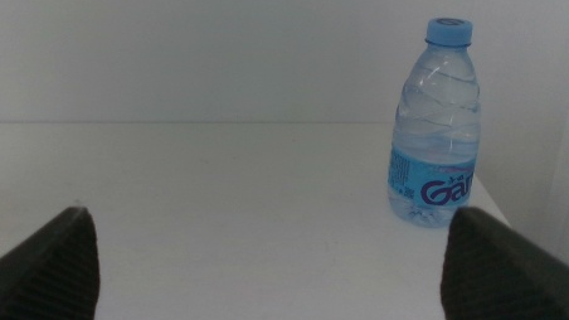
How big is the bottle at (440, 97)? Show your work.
Physical size ≈ 16.6 cm
Endpoints: (426, 225), (449, 17)
Size in pixels = √((449 - 426)² + (225 - 17)²) = 209 px
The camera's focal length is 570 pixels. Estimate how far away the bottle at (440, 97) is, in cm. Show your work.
Depth = focal length · physical size / size in pixels = 570 · 16.6 / 209 = 45.3 cm
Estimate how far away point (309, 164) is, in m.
0.565
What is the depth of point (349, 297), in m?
0.387
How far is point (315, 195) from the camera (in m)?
0.509
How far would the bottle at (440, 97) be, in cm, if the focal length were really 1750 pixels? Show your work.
Depth = focal length · physical size / size in pixels = 1750 · 16.6 / 209 = 139.0 cm
